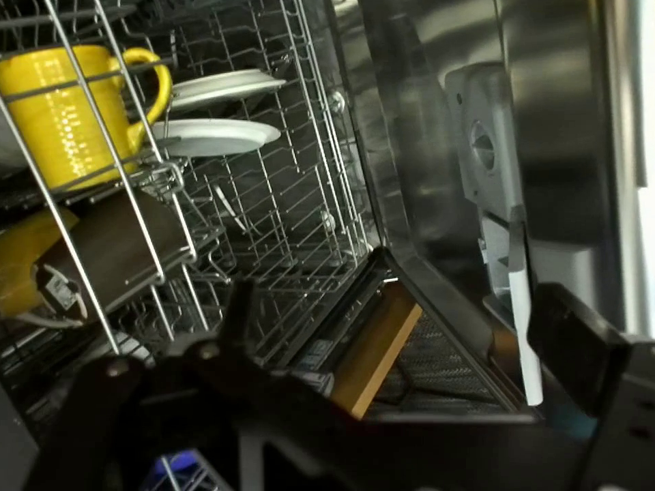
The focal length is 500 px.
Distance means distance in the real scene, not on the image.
Prompt: Determine the distance from the spot at (492, 378) to the spot at (281, 212).
Response: Approximately 47.2 centimetres

Prompt: Estimate how far from the lens the spot at (67, 108) is.
Response: Approximately 35.1 centimetres

Prompt: Measure the spot at (541, 356) to the spot at (333, 249), straight line.
Response: Approximately 70.4 centimetres

Prompt: Camera distance of the spot at (415, 352)?
Response: Approximately 112.8 centimetres

Prompt: Determine the distance from the spot at (415, 352) to the spot at (333, 352).
Response: Approximately 50.0 centimetres

Prompt: Estimate the distance between the camera and the spot at (333, 352).
Response: Approximately 67.3 centimetres

Prompt: Assess if the spot at (281, 212) is at a larger distance from the camera than the spot at (492, 378). Reply YES or NO.
Response: YES

